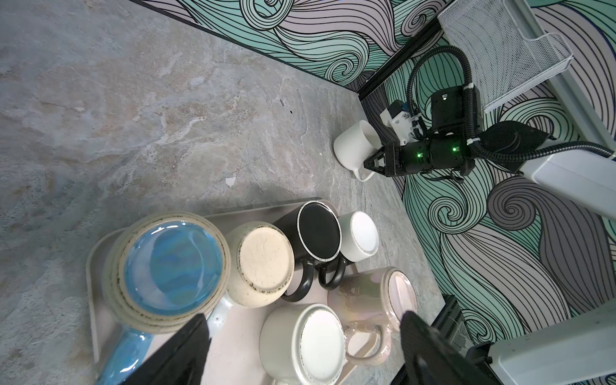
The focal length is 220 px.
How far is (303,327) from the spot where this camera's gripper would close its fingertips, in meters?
0.171

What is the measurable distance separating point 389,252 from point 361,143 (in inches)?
10.58

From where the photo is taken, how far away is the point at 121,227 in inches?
9.58

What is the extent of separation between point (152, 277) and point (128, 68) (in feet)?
1.034

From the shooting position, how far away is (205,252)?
0.585 ft

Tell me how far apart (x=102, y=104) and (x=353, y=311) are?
437 mm

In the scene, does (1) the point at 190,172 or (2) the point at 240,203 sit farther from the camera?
(2) the point at 240,203

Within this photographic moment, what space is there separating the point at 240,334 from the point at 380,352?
0.604ft

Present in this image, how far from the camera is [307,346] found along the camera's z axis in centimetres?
23.8

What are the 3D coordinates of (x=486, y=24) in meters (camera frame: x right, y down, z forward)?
(0.451, -0.399, 0.532)

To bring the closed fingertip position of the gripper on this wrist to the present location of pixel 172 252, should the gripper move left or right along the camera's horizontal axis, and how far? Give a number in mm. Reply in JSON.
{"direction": "left", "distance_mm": 100}

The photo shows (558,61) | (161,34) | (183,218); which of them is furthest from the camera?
(558,61)

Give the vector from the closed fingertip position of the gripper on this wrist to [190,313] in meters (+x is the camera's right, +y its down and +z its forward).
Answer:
(-0.081, 0.027, 0.062)

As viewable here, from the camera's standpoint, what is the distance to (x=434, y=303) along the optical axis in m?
0.598

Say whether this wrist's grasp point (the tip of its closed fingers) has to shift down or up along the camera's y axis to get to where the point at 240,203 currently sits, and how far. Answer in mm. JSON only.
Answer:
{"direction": "up", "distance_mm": 43}

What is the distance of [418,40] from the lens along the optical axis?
69.0 centimetres

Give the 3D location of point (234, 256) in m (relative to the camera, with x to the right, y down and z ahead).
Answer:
(-0.068, 0.053, 0.214)

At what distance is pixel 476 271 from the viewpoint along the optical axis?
2.115 feet

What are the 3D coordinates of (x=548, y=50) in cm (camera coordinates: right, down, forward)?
(52.7, -30.0, 46.7)

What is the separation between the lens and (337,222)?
0.318 m

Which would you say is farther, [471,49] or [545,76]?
[471,49]

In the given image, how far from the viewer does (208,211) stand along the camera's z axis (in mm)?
309

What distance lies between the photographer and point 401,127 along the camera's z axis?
45.2cm

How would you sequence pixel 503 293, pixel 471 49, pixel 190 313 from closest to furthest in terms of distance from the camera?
pixel 190 313
pixel 471 49
pixel 503 293

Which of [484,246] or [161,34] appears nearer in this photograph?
[161,34]

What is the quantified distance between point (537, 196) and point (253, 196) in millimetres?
694

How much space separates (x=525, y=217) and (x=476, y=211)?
0.100m
